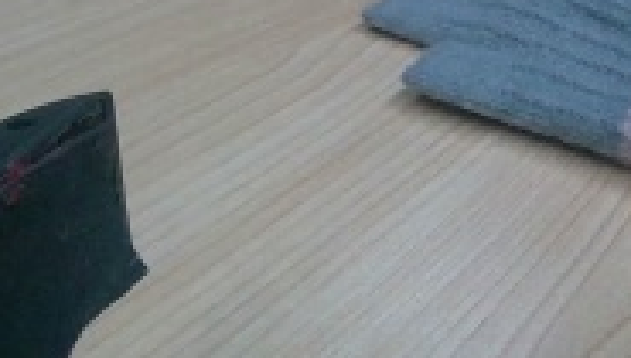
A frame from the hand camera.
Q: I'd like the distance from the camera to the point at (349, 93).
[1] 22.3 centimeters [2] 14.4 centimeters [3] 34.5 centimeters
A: 1
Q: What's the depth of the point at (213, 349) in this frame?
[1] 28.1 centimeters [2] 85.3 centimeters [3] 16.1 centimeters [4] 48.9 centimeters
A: 3
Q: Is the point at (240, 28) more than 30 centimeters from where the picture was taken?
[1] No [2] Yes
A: 1
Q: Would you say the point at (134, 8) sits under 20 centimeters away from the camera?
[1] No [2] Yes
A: 1
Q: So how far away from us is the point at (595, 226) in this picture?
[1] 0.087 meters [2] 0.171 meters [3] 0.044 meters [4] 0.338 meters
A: 2
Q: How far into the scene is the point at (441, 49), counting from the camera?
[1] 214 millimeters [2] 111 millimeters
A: 1
